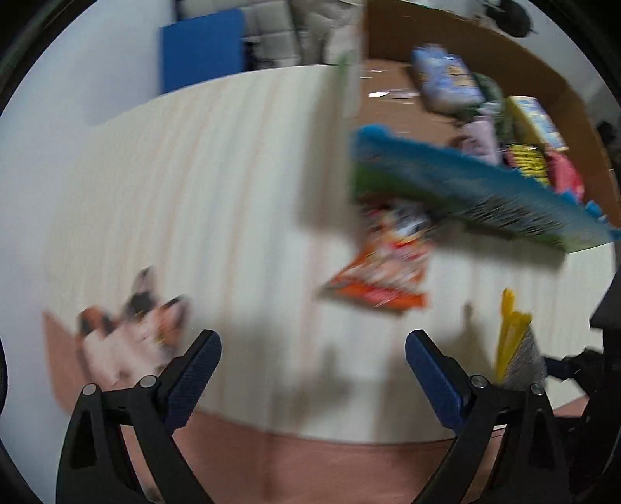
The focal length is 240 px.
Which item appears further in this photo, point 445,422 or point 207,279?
point 207,279

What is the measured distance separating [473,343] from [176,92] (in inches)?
21.18

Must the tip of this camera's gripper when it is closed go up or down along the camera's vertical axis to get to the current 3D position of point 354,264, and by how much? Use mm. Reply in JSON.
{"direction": "up", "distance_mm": 33}

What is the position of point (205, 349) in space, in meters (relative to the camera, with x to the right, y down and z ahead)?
(-0.045, 0.037, 0.090)

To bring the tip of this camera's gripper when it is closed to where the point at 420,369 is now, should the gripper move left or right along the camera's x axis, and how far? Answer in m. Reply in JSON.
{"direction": "right", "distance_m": 0.047}

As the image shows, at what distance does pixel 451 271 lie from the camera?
0.642ft

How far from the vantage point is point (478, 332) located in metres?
0.184

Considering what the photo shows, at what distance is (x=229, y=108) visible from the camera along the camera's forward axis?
252 mm

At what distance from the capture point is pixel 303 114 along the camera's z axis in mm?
237

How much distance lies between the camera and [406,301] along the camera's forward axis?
0.576 ft

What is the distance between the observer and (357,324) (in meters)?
0.199

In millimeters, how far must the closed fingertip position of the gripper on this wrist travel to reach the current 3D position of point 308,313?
75

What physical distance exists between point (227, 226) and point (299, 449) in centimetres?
23.7

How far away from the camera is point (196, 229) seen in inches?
9.05

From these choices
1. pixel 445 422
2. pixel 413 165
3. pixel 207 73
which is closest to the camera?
pixel 445 422

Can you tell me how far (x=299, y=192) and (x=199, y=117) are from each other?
0.652ft

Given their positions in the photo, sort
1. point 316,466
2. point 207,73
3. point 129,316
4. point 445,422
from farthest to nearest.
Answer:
point 207,73, point 129,316, point 316,466, point 445,422

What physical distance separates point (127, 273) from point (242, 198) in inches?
7.06

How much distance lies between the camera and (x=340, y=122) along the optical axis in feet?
0.760

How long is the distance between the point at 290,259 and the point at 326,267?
33 millimetres

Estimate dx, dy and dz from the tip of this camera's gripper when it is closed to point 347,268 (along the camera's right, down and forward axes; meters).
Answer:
(0.028, -0.031, 0.055)

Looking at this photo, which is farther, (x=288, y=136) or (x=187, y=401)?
(x=288, y=136)

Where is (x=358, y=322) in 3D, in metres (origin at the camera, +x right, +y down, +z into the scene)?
(0.041, 0.052, 0.199)

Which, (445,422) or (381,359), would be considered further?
(381,359)

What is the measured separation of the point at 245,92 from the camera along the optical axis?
0.833 feet

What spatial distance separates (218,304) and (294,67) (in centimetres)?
32.6

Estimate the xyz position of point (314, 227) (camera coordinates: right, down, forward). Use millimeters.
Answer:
(3, -32, 216)
